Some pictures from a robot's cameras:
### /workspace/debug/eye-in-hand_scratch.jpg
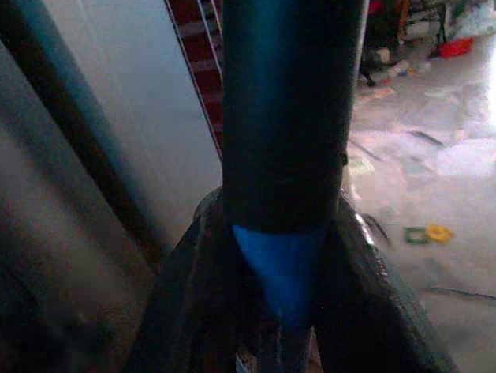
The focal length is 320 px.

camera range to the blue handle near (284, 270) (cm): 6.7
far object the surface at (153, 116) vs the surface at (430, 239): surface at (430, 239)
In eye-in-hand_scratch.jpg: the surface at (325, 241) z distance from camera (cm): 6.8
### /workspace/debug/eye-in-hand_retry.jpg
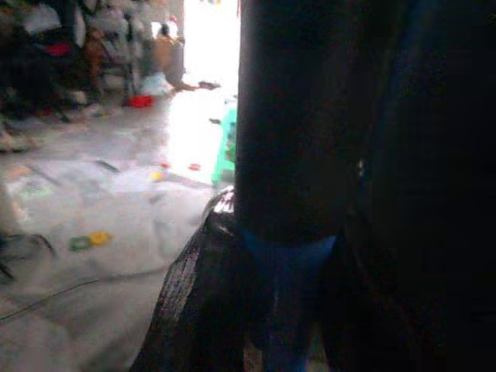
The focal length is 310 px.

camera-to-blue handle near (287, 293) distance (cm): 7.0
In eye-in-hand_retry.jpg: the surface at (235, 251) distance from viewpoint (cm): 6.8
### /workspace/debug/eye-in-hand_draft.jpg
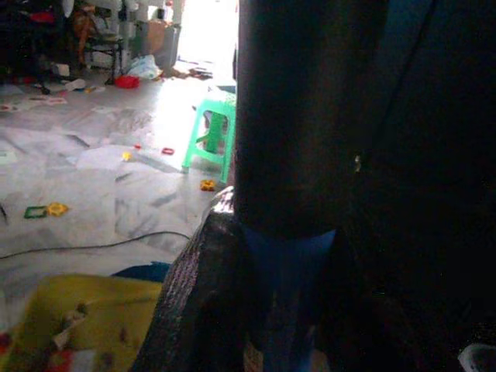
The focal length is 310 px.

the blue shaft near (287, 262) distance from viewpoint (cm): 6.7
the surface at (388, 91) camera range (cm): 59.0
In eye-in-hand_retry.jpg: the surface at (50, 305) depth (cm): 96.9
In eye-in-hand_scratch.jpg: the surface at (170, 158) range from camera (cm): 64.6
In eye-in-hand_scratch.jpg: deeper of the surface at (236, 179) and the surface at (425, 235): surface at (425, 235)
